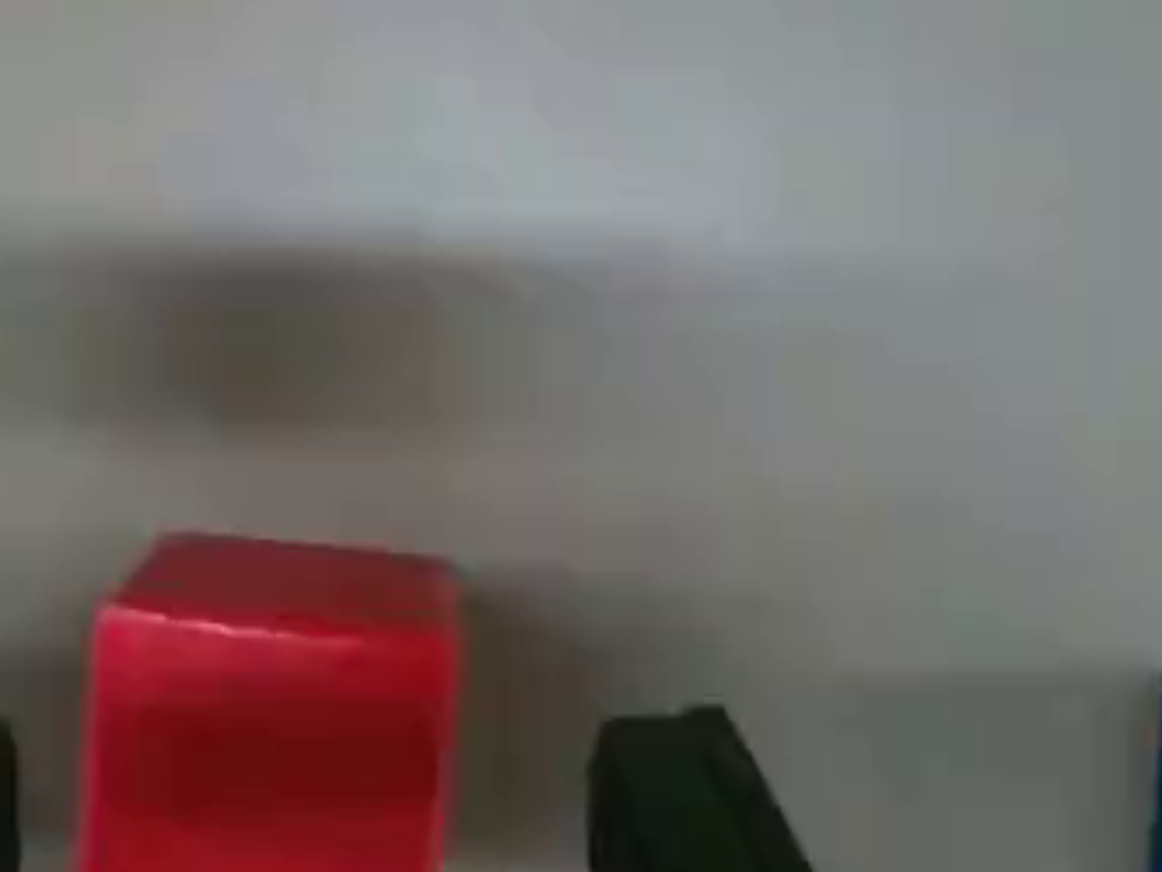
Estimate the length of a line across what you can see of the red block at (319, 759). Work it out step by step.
Real size: about 4.6 cm
Endpoints: (84, 738), (450, 771)
Apparent size = sqrt((450 - 84)^2 + (771 - 738)^2) = 367 px
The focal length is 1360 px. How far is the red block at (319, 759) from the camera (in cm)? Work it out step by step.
Depth = focal length * real size / apparent size = 1360 * 4.6 / 367 = 17.0 cm
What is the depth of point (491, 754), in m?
0.228
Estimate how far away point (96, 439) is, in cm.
22.5
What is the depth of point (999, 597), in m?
0.227
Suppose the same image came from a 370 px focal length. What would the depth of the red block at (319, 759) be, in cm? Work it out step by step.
Depth = focal length * real size / apparent size = 370 * 4.6 / 367 = 4.6 cm
